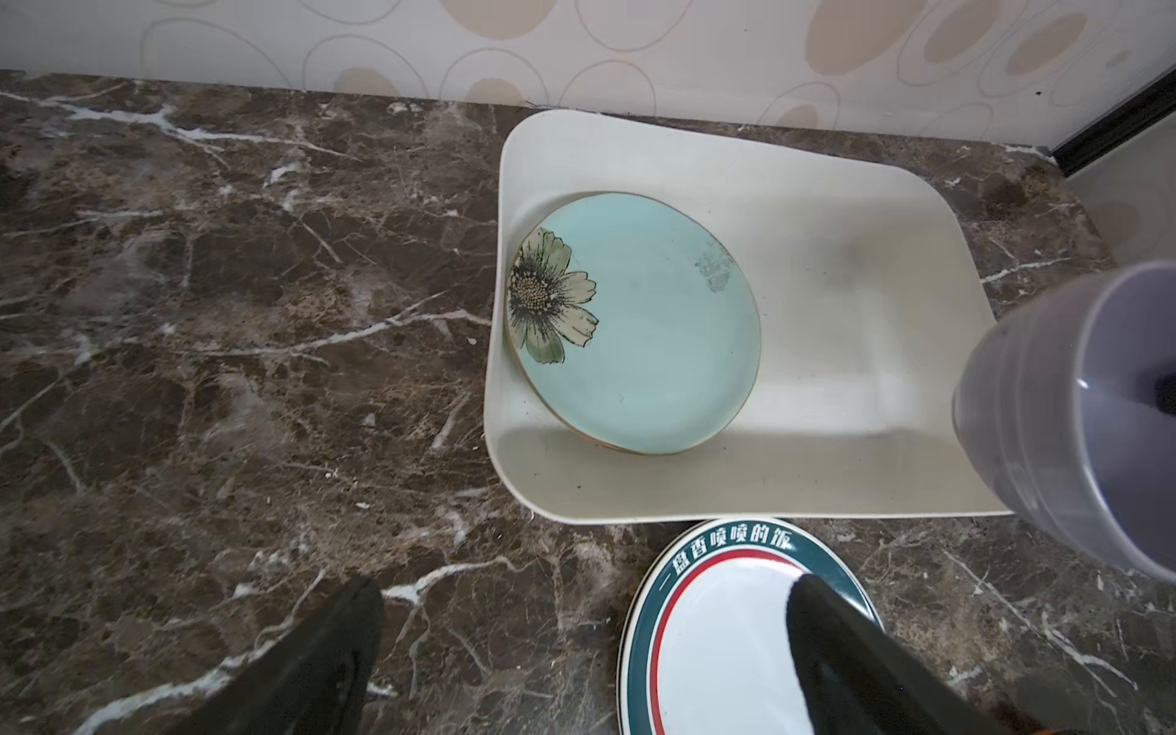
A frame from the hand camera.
Judging by the image, how wide do you think the pale teal plate seen at (631,302) is?
8 in.

Which is farther from the spot the photo was taken from, the pale teal plate seen at (631,302) or the white plate seen at (708,675)?
The pale teal plate.

How distant is the white plate seen at (708,675) from the pale teal plate seen at (631,302)?
9 in.

